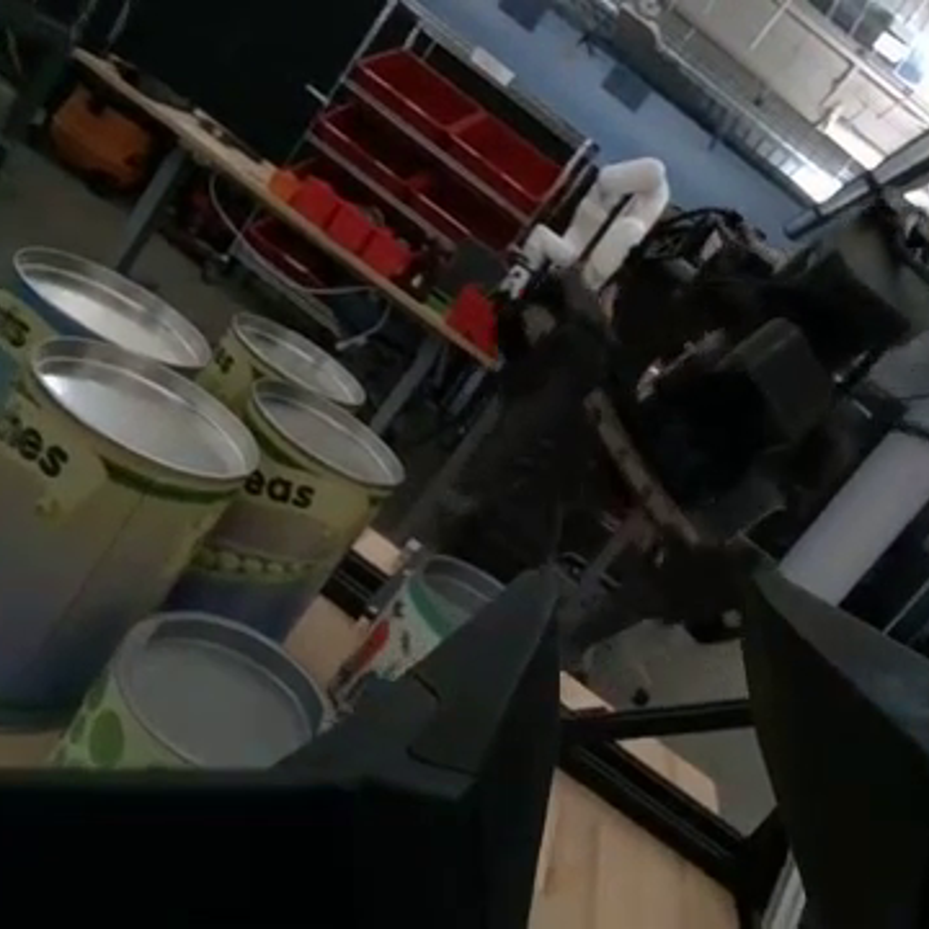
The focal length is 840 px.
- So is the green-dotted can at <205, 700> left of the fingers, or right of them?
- Left.
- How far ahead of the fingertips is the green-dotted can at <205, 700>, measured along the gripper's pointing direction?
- 4 in.
